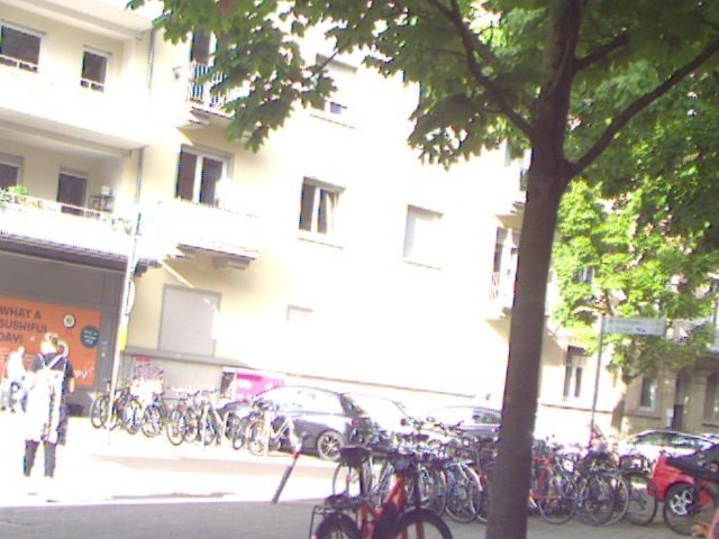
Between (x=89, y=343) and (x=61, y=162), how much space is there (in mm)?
4397

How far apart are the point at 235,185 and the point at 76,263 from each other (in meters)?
6.12

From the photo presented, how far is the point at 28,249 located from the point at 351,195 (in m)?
10.9

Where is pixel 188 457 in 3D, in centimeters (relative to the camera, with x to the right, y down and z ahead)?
(-289, 304, 1823)

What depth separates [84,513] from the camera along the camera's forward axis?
9917 millimetres

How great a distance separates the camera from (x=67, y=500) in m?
11.1

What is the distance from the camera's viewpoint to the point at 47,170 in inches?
1047

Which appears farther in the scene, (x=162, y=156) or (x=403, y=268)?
(x=403, y=268)

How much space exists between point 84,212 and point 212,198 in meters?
3.49

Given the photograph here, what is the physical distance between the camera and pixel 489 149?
5517 millimetres

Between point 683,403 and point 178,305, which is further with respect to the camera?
point 683,403

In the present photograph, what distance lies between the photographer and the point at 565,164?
5.40 metres

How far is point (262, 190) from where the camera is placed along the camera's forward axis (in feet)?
96.3

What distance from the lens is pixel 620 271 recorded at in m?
34.4

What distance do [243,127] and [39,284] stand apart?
19.6 meters

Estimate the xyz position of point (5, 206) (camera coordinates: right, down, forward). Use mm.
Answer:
(-7615, -1312, 23489)

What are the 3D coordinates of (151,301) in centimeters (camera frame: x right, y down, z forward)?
(-517, 76, 2702)

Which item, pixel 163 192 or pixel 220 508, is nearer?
pixel 220 508

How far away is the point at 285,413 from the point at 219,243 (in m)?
5.79

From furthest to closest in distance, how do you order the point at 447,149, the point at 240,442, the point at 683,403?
the point at 683,403 > the point at 240,442 > the point at 447,149

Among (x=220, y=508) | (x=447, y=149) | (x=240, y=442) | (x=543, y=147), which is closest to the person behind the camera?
(x=543, y=147)

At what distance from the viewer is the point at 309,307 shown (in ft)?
99.8

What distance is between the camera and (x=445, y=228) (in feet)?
111
